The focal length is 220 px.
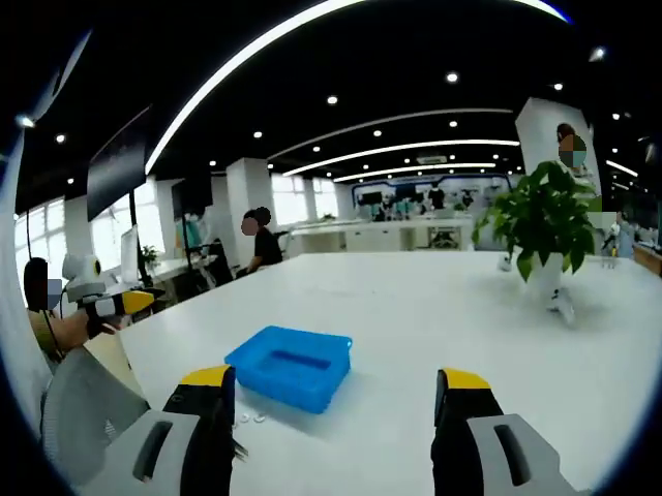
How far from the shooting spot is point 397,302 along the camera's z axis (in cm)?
54.7

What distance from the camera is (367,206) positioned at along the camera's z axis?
5.336 m

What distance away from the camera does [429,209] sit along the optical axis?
4917mm

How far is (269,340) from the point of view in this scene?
38.0 centimetres

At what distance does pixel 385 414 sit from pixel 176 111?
298.2 cm

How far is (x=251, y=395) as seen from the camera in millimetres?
274

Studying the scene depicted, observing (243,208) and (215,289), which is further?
(243,208)

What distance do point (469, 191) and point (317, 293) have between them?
5324 mm

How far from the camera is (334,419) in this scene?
0.226 m

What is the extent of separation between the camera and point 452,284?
59.7 cm

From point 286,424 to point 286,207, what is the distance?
5.663 metres

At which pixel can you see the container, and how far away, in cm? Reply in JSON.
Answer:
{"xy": [290, 365], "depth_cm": 34.2}

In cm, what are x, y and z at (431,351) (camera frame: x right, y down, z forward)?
(16.7, 14.9, 32.6)

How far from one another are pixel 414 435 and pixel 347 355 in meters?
0.150

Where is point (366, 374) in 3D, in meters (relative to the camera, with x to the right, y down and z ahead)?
(0.051, 0.169, 0.305)

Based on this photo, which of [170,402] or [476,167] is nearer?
[170,402]

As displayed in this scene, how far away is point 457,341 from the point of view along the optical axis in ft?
1.103

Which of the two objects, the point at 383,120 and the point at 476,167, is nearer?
the point at 383,120
